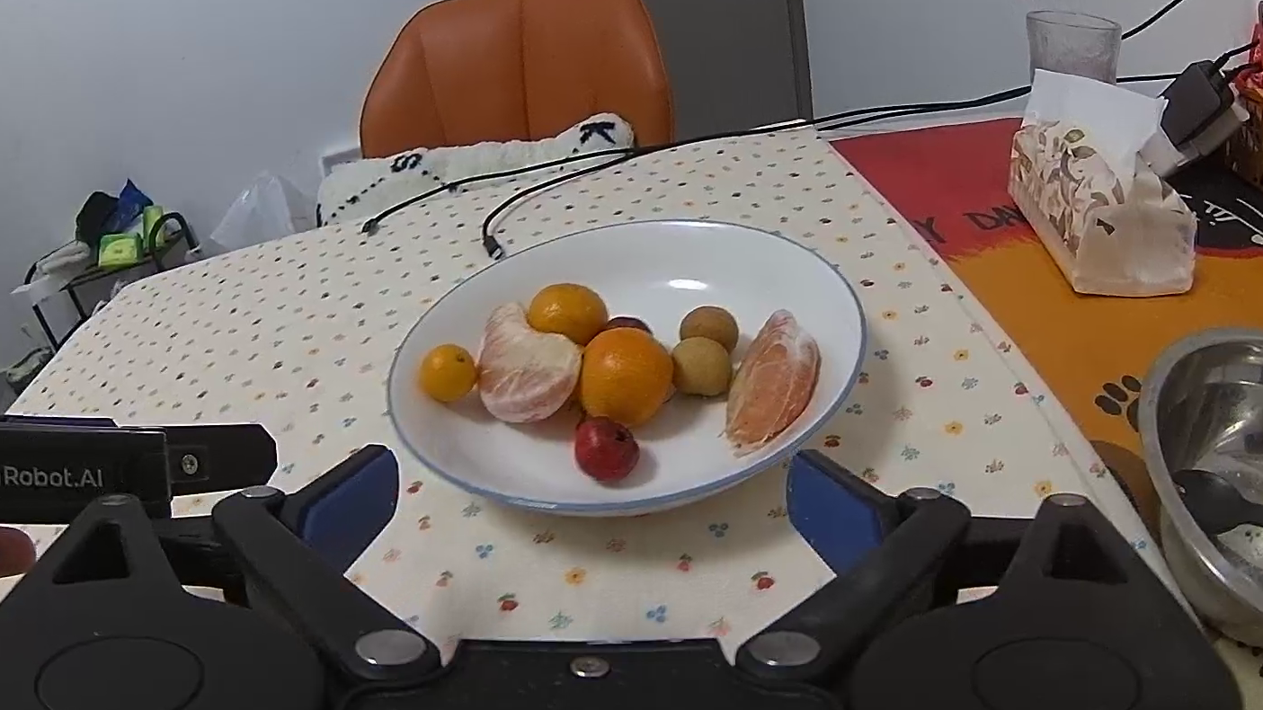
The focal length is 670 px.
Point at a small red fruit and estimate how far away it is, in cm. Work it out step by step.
Position in the image: (607, 448)
Endpoints: (574, 436), (636, 467)
Apparent size = sqrt((636 - 574)**2 + (467 - 436)**2) = 69 px
Physical size ~ 2.6 cm
Depth = focal length * physical size / apparent size = 670 * 2.6 / 69 = 25.2 cm
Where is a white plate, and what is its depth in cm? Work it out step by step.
Position in the image: (822, 277)
Endpoints: (388, 412), (865, 328)
Apparent size = sqrt((865 - 388)**2 + (412 - 328)**2) = 484 px
Physical size ~ 19.7 cm
Depth = focal length * physical size / apparent size = 670 * 19.7 / 484 = 27.3 cm
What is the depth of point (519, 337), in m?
0.30
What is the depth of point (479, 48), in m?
0.93
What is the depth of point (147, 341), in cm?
46.0
